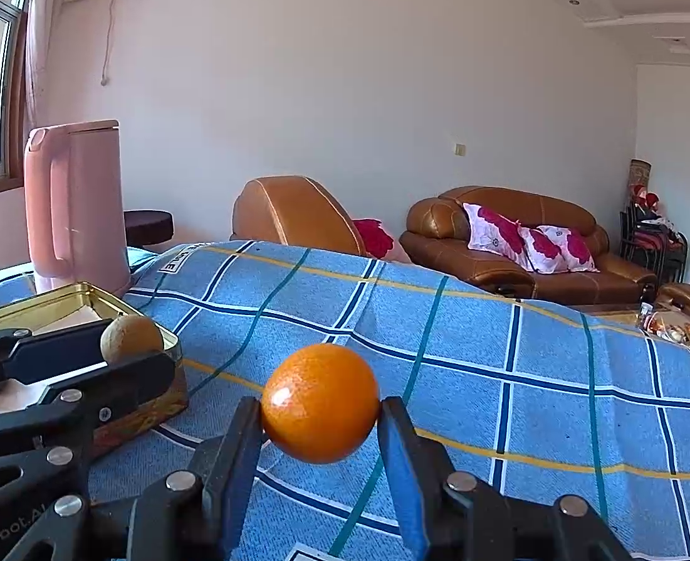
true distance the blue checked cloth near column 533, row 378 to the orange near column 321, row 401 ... 0.25 metres
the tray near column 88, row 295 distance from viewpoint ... 0.33 metres
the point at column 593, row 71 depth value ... 2.87 metres
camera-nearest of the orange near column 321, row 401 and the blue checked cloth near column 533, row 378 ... The orange
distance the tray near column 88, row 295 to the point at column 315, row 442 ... 0.34 metres
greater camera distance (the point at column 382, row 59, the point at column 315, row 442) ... The point at column 382, row 59
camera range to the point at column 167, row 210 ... 2.29 metres
